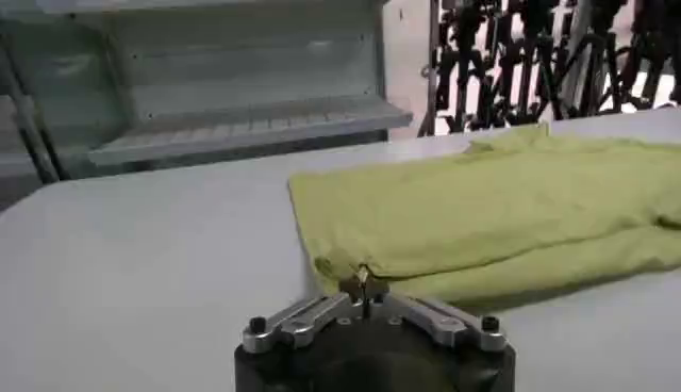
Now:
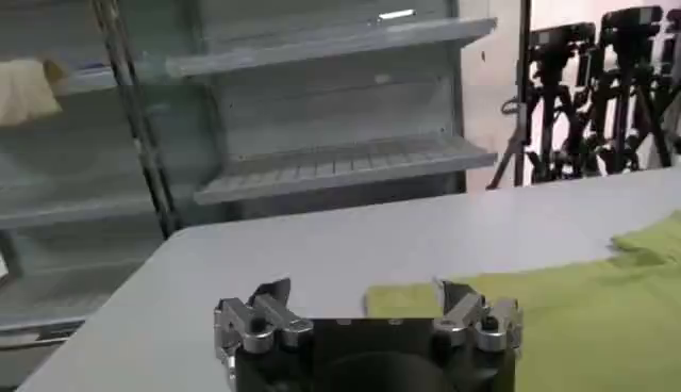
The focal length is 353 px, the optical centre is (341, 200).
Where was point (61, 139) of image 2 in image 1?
out of view
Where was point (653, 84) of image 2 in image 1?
[554, 56]
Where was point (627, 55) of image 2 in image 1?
[531, 25]
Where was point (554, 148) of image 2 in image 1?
[467, 111]
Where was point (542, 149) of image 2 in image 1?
[456, 111]
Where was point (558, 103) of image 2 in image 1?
[471, 67]
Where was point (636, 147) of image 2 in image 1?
[539, 114]
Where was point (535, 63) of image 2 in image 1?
[452, 27]
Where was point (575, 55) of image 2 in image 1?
[485, 20]
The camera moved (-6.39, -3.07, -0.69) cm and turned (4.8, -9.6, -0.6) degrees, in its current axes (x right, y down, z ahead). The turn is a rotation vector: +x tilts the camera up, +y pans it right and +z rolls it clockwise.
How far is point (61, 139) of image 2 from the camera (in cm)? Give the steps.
Match in image 1: out of view, so can't triangulate
Depth ≈ 135.0 cm
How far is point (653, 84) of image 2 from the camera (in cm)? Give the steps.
Match in image 1: (554, 56)
Lens distortion: small
Corrected for the turn = (554, 56) rotated by (-4.8, 9.6, 0.6) degrees = (637, 76)
Shift in x = 637 - 653 = -16 px
Pixels from centre = 637 - 341 = 296 px
Depth = (focal length · move right - pixels from centre · move ahead) / shift = (353 · (-6.39) - 296 · (-0.69)) / (-16) = (-2255.67 - (-204.24)) / (-16) = -2051.43 / (-16) = 128.2 cm
